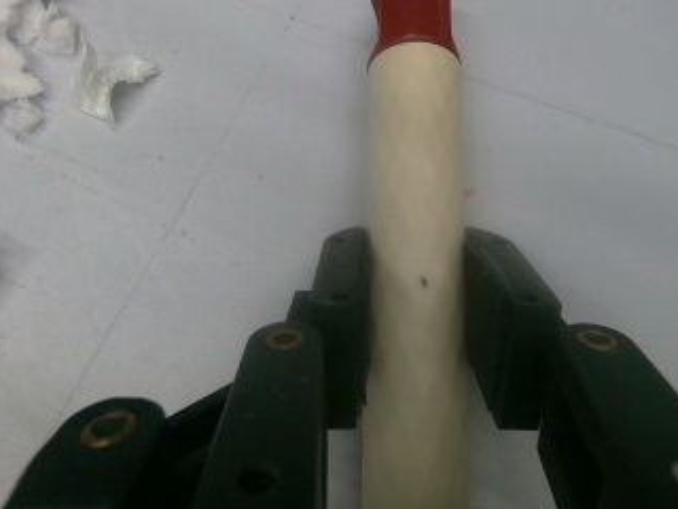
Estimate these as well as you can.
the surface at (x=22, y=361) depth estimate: 11.3 centimeters
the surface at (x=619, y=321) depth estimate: 10.6 centimeters
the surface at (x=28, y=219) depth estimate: 12.4 centimeters
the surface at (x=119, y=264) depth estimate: 11.8 centimeters
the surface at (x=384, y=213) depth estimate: 9.0 centimeters
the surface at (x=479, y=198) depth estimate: 11.7 centimeters
